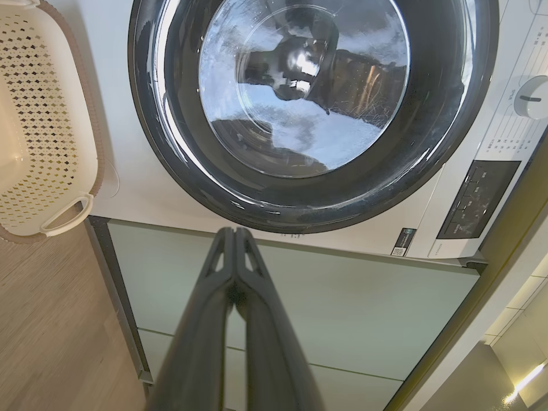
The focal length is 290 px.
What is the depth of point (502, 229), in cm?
48.3
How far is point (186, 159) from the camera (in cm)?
48.5
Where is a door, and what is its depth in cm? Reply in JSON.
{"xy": [450, 110], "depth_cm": 37.9}
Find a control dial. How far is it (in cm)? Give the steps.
Pixel: (537, 97)
Edge pixels: (533, 119), (546, 75)
Size in the image = √((546 − 533)² + (119 − 75)²) = 46 px
Physical size ≈ 5.9 cm
Depth = focal length × physical size / size in the image = 290 × 5.9 / 46 = 37.2 cm
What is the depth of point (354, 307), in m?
0.658
